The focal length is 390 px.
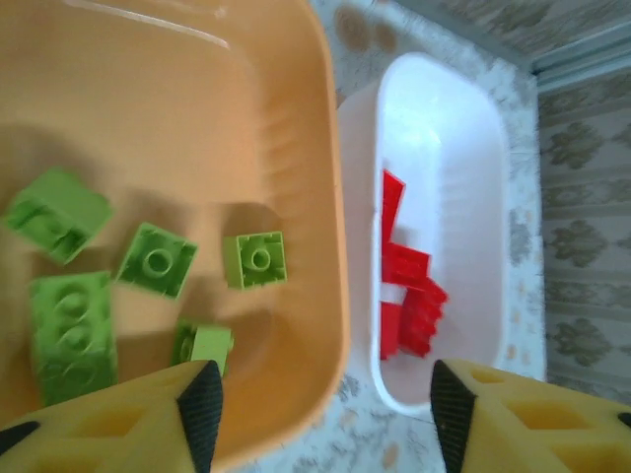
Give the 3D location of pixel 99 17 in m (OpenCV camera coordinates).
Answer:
(-0.113, -0.113, 0.195)

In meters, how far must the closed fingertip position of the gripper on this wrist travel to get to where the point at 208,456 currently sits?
0.032

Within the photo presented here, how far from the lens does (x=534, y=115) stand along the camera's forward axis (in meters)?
0.520

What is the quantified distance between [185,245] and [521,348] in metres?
0.445

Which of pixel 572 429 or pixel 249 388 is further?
pixel 249 388

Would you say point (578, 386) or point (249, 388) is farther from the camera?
point (578, 386)

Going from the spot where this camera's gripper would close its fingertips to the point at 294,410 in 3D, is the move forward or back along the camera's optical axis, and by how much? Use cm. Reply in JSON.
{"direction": "forward", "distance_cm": 10.8}

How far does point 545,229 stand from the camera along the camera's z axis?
0.583 meters

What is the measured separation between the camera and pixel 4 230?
0.557 ft

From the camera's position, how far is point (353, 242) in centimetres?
24.5

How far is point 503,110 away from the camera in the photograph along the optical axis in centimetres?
46.7

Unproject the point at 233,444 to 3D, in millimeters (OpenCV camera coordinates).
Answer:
(-41, 98, 181)

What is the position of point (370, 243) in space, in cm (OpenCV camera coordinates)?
(3.1, 0.4, 23.3)

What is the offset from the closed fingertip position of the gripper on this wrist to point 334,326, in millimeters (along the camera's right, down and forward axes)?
(7, 16, 123)

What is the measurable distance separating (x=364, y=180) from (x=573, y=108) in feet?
1.589

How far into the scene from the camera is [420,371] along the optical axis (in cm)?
31.2

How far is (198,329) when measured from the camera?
0.196 meters

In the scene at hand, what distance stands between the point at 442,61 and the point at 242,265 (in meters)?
0.309

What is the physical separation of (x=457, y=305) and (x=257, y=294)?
19.9 centimetres

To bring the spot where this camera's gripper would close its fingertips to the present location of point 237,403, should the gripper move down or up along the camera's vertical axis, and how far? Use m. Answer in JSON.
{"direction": "down", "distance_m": 0.060}

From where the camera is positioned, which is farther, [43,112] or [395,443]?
[395,443]

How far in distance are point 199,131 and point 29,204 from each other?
3.88 inches

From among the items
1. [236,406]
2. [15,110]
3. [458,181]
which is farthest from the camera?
[458,181]

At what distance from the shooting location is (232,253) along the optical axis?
0.226 meters

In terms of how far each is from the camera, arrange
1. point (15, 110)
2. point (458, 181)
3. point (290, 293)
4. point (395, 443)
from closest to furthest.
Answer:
point (15, 110), point (290, 293), point (395, 443), point (458, 181)

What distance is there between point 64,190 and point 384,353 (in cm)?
22.2

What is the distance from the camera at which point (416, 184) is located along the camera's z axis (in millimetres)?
356
